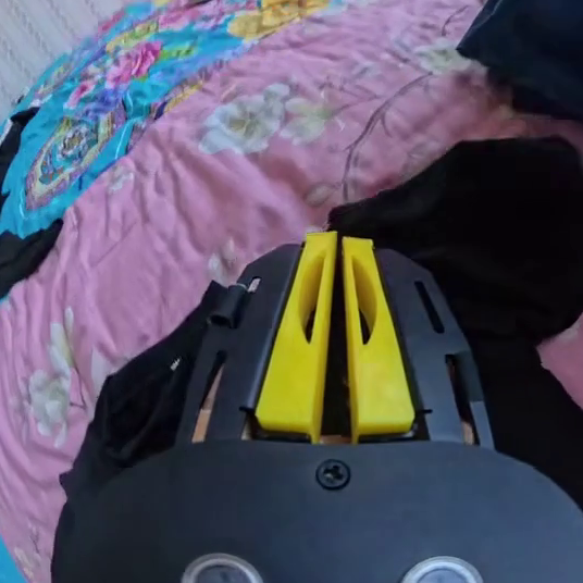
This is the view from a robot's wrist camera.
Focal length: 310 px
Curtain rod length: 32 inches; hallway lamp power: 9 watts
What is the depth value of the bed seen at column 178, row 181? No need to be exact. about 39 centimeters
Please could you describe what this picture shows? A black gripper is held over dark pieces of fabric spread on soft, floral bedding, with a pale surface in the top left corner.
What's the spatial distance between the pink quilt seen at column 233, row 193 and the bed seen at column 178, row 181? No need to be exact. about 10 centimeters
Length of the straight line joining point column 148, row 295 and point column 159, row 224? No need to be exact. about 9 centimeters
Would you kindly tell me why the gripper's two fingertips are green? The gripper's two fingertips are actually yellow, not green.
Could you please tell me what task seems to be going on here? The gripper seems to be handling dark clothing or cloth laid out on a patterned cover, perhaps to pick it up or fold it.
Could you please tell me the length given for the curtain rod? 32 inches
